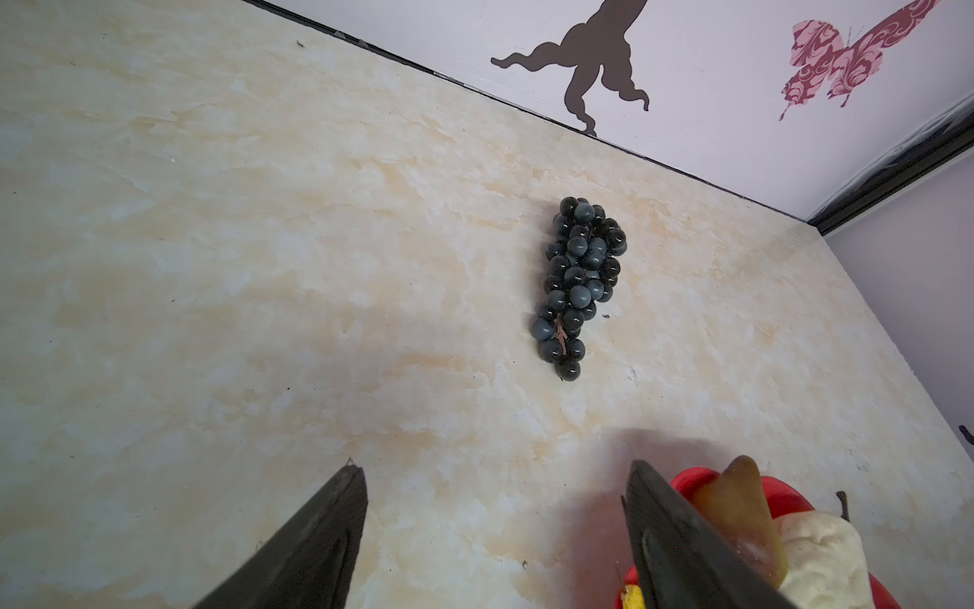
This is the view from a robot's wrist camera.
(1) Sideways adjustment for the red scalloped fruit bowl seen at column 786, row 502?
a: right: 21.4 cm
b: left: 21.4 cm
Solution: a
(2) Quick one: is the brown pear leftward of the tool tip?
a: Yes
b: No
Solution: b
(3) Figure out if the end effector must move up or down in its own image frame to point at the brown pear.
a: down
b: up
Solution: a
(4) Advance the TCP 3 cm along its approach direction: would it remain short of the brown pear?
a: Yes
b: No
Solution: a
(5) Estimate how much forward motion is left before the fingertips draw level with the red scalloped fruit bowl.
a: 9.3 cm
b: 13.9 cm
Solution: a
